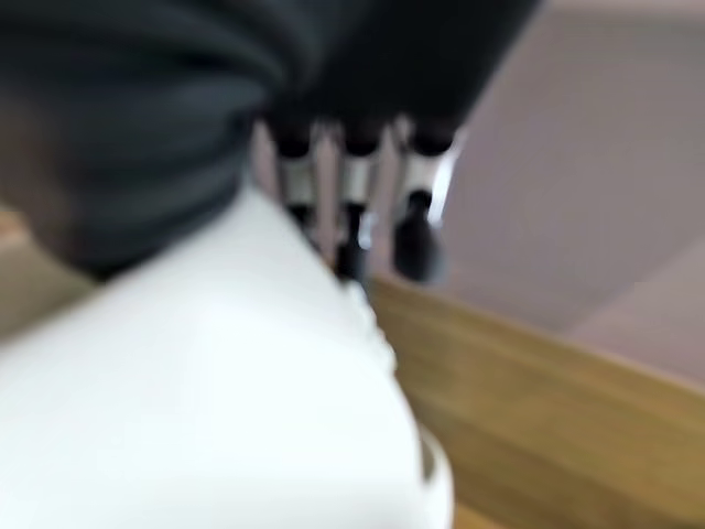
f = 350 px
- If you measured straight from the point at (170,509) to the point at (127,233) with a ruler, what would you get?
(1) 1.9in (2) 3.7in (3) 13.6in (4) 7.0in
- 1
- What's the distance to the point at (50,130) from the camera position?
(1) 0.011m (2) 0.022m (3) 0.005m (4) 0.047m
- 4
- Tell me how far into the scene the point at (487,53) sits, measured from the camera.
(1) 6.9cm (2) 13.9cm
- 1
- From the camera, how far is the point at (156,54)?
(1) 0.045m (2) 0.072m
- 1
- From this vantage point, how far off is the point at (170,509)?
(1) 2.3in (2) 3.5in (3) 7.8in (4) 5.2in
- 1
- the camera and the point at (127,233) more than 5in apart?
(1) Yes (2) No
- 2
